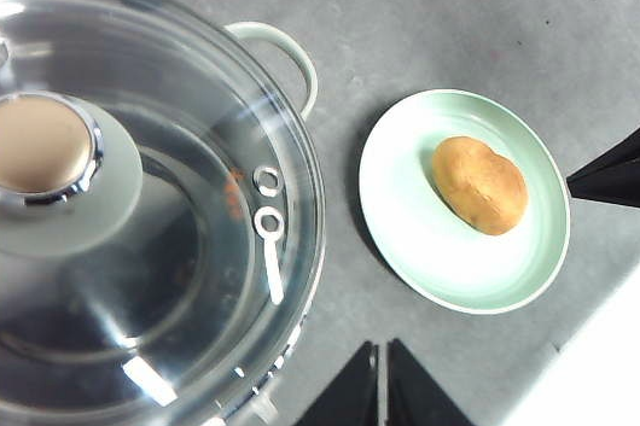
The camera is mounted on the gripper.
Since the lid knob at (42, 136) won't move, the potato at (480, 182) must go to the left in the image to meet it.
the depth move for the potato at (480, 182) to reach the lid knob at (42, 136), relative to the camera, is closer
